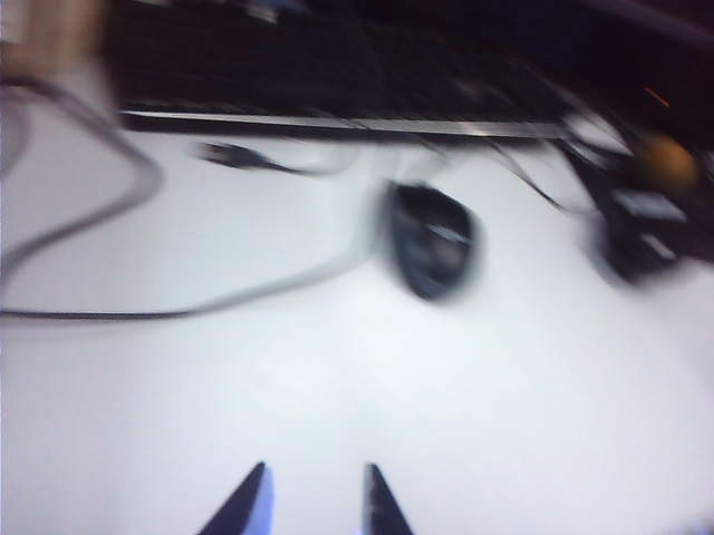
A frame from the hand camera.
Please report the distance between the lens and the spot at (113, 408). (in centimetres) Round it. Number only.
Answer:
20
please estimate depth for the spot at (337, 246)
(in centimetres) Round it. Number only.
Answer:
32
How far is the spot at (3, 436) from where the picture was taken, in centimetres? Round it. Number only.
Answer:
18
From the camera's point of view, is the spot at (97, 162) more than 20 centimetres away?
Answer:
yes
